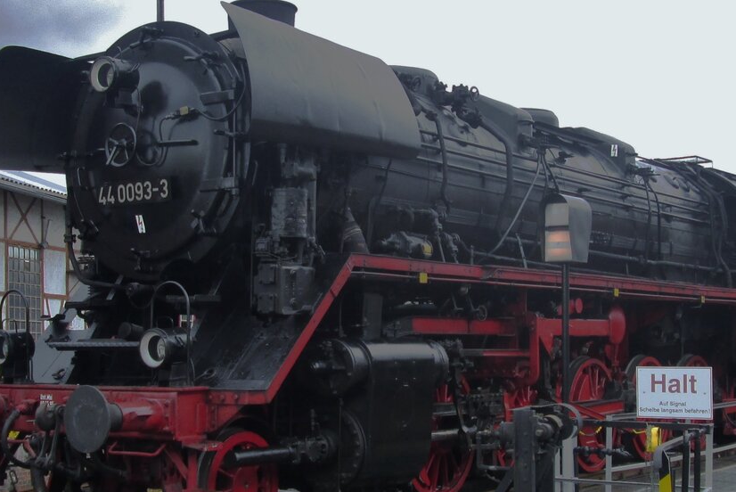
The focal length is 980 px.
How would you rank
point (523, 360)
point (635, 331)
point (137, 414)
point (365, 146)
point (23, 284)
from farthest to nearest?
point (23, 284) > point (635, 331) > point (523, 360) > point (365, 146) > point (137, 414)

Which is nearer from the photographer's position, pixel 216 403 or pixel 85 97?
pixel 216 403

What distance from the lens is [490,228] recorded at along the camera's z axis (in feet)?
31.9

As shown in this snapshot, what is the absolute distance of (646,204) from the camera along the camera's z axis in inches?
487

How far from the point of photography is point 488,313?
9.55m

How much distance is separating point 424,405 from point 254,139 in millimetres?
2440

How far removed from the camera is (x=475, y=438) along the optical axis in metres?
8.38

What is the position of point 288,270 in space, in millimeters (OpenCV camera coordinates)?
(-564, 174, 6940)

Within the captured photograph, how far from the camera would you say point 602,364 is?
35.9ft

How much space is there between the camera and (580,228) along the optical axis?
777 cm

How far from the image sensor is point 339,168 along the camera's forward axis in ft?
25.6

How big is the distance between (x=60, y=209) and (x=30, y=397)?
13682mm

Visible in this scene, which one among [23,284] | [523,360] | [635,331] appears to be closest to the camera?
[523,360]

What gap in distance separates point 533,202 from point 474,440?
2.84 metres

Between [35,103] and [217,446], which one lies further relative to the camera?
[35,103]

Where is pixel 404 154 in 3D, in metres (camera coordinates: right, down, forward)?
(0.29, -0.74, 7.99)

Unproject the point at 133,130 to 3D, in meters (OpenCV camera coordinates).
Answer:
(-1.80, -0.89, 7.61)

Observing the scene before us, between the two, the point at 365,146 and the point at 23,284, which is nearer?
the point at 365,146

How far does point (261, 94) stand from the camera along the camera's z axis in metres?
6.66

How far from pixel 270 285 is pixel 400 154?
5.60 ft

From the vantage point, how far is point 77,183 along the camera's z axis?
26.7ft

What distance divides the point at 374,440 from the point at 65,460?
225cm

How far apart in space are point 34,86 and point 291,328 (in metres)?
3.34
